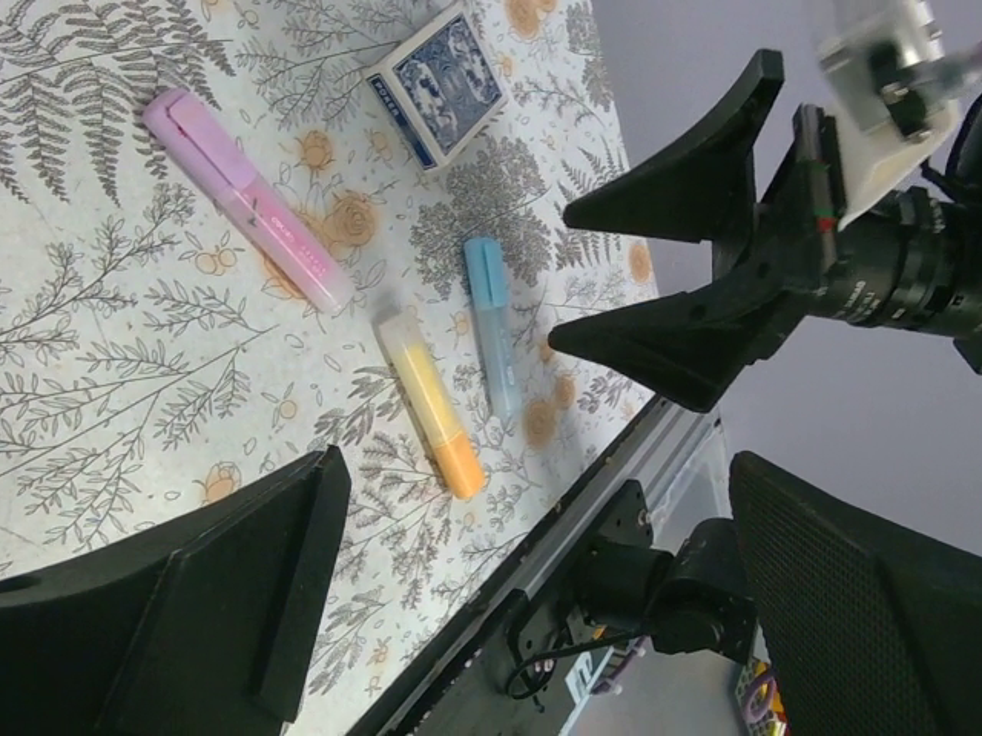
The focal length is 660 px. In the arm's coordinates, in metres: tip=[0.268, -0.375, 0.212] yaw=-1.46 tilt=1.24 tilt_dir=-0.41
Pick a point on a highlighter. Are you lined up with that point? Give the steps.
Highlighter: pixel (180, 121)
Where the gripper would land, going straight down: (134, 446)
Gap right in the picture ≈ 0.002 m
Gap up in the picture ≈ 0.132 m
Picture right, in the arm's axes = (cos(yaw), sin(yaw)) = (cos(-1.46), sin(-1.46)) = (0.111, -0.994)
Picture up, in the arm's axes = (-sin(yaw), cos(yaw)) = (0.994, 0.111)
Move = gap right × picture right + gap up × picture up = 0.002 × (0.111, -0.994) + 0.132 × (0.994, 0.111) = (0.131, 0.013) m
Goal = tip + move = (0.268, -0.375) + (0.131, 0.013) = (0.399, -0.362) m
Length of the move = √(0.131² + 0.013²) = 0.132 m
Lined up (within 0.02 m)? 0.132 ≥ 0.02, so no
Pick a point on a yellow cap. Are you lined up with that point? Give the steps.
Yellow cap: pixel (456, 459)
Where the gripper would land, going straight down: (134, 446)
Gap right in the picture ≈ 0.171 m
Gap up in the picture ≈ -0.009 m
Picture right, in the arm's axes = (cos(yaw), sin(yaw)) = (cos(-1.46), sin(-1.46)) = (0.111, -0.994)
Picture up, in the arm's axes = (-sin(yaw), cos(yaw)) = (0.994, 0.111)
Move = gap right × picture right + gap up × picture up = 0.171 × (0.111, -0.994) + (-0.009) × (0.994, 0.111) = (0.010, -0.171) m
Goal = tip + move = (0.268, -0.375) + (0.010, -0.171) = (0.278, -0.546) m
Length of the move = √(0.010² + (-0.171)²) = 0.171 m
Lined up (within 0.02 m)? 0.171 ≥ 0.02, so no
